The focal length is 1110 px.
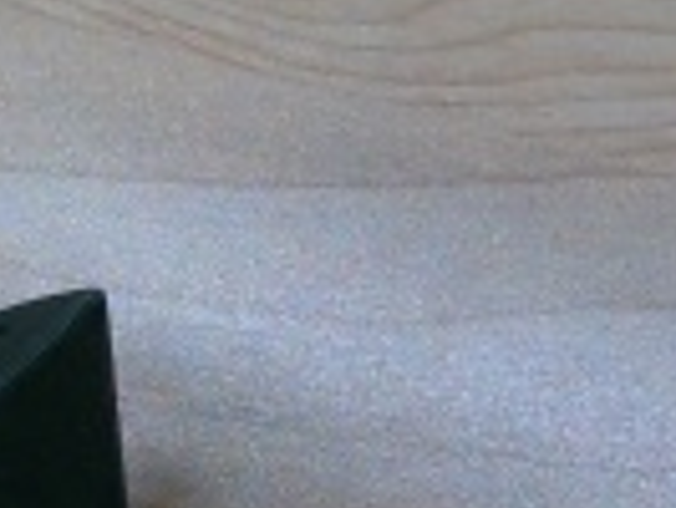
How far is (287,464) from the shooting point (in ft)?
0.420

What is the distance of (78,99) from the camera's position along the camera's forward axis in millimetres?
157

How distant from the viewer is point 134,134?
0.154 m

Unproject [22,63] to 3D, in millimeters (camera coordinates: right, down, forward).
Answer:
(-44, -27, 162)

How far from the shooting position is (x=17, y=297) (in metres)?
0.142

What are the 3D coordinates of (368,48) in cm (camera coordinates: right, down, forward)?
(0.5, -2.9, 15.6)

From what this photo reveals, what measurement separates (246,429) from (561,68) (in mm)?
65

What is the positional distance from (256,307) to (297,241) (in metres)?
0.010

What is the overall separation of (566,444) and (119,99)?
0.078 meters

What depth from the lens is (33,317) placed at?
9.3 centimetres

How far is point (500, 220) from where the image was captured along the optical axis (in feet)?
0.461

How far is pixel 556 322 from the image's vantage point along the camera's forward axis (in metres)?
0.133

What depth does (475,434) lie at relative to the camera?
127 mm

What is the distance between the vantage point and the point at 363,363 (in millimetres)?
133

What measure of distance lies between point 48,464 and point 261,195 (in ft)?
0.214

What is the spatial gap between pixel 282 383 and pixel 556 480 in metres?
0.034

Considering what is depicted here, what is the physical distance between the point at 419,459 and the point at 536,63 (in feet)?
0.194

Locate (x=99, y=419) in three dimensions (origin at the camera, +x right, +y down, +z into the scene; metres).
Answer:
(-0.020, 0.014, 0.097)
